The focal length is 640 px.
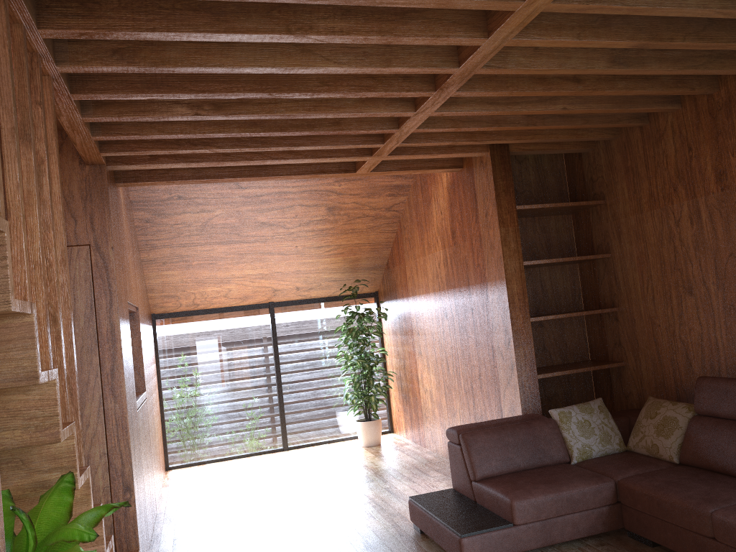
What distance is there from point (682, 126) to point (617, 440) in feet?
6.23

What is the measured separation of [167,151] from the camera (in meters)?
3.44

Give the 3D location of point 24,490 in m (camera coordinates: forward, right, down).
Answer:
(1.93, -1.07, 0.64)

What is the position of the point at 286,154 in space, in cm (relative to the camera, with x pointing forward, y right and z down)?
(389, -56, -76)

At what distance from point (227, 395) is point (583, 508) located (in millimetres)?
4196

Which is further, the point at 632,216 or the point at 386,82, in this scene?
the point at 632,216

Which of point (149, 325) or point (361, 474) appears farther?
point (149, 325)

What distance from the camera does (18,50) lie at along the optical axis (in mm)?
1944

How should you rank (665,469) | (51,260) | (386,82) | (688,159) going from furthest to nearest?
1. (688,159)
2. (665,469)
3. (386,82)
4. (51,260)

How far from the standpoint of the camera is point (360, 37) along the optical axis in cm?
231

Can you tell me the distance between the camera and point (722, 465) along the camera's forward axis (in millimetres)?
3168

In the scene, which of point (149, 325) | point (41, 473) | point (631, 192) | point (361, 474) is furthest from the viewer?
point (149, 325)

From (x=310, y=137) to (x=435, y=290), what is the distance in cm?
216

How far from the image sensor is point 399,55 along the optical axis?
104 inches

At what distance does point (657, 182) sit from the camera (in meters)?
3.97

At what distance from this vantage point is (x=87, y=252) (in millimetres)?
3497

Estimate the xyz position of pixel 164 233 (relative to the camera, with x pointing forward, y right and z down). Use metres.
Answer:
(5.49, -1.84, -0.39)

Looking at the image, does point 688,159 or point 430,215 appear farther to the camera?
point 430,215

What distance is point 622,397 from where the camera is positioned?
4.49m

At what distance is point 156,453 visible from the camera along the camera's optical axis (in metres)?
5.28

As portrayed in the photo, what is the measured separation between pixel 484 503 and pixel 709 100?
2541 millimetres

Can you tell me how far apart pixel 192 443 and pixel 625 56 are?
5.32 metres

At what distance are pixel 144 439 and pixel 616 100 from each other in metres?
3.67
